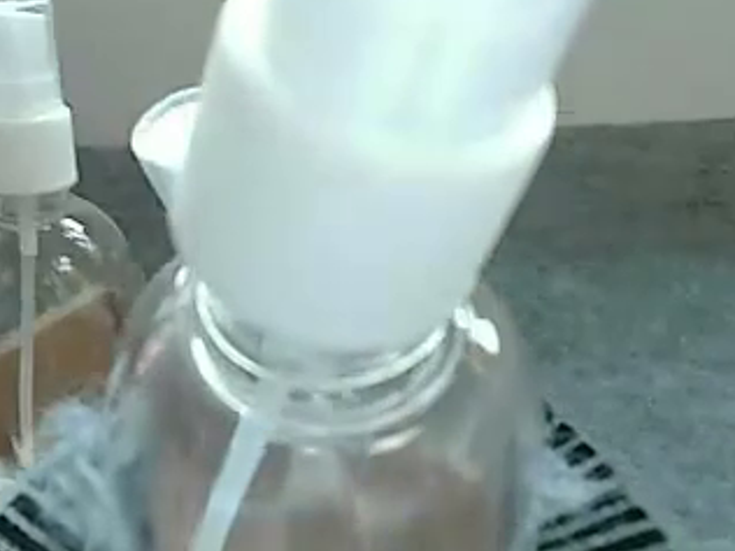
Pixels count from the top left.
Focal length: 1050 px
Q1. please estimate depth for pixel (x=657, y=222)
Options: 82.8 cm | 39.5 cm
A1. 39.5 cm

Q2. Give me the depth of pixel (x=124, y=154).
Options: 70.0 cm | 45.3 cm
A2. 45.3 cm

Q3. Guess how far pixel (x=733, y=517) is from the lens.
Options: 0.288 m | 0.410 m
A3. 0.288 m

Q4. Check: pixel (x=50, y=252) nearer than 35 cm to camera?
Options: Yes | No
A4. Yes

